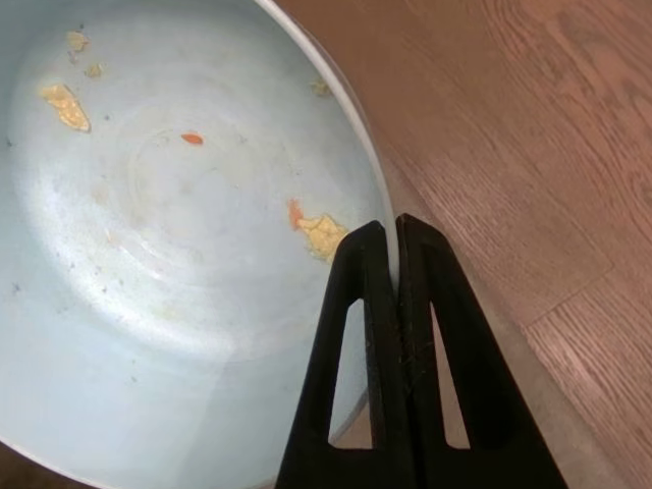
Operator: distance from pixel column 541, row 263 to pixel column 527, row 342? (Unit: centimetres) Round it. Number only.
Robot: 10
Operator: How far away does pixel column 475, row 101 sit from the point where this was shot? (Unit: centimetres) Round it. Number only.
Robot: 84
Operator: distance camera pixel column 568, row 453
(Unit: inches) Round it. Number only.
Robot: 27
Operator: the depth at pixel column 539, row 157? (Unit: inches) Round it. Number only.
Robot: 32
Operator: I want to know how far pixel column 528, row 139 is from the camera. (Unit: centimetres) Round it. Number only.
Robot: 82
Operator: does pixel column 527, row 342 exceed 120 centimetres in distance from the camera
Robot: no
